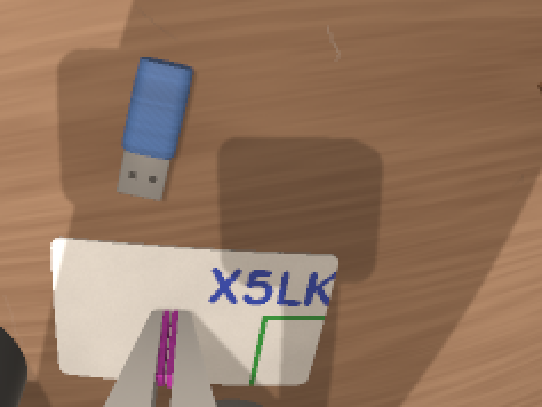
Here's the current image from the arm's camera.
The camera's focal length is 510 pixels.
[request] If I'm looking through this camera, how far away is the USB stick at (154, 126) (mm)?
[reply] 120mm
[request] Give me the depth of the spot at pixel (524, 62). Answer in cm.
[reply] 13.9cm
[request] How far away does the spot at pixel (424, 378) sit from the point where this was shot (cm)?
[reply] 18.6cm
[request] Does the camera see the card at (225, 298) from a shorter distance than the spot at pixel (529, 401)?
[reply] Yes
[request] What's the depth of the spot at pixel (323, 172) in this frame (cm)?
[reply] 14.2cm
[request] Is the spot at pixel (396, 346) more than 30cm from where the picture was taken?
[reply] No
